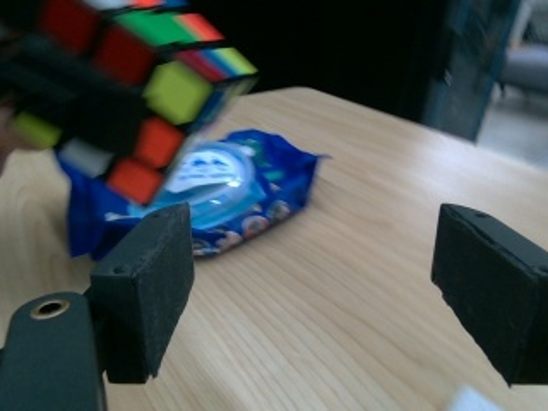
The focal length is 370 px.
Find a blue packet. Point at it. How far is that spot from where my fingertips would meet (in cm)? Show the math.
Where the fingertips would meet: pixel (312, 227), depth ≈ 11.2 cm
Blue packet: pixel (242, 177), depth ≈ 30.5 cm
Ahead = object depth − fingertip depth = 30.5 − 11.2 = 19.3 cm
Right of the fingertips ≈ -4.2 cm
Down from the fingertips ≈ -2.9 cm
Straight-line distance = √(ahead² + right² + down²) = √(19.3² + (-4.2)² + (-2.9)²) = 20.0 cm
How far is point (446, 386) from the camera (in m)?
0.185
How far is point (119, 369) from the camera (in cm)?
7.2
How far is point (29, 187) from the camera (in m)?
0.330
